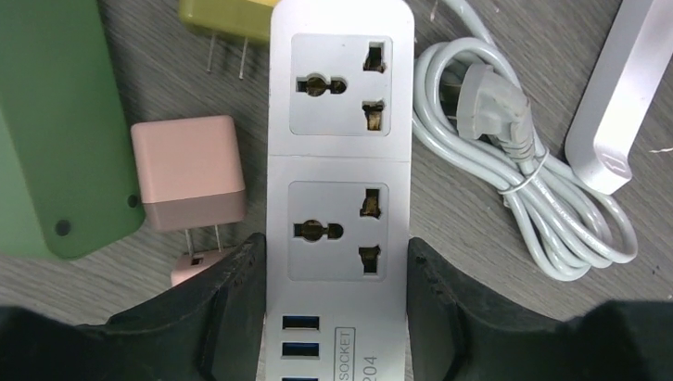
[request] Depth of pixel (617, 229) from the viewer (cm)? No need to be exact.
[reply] 26 centimeters
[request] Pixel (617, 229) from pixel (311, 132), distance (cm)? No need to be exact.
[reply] 24 centimeters
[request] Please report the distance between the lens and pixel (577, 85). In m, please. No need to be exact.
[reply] 0.23 meters
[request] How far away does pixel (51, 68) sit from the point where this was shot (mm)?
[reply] 136 millimeters
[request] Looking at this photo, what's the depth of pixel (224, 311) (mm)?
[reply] 93 millimeters
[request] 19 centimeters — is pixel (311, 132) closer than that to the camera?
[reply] Yes
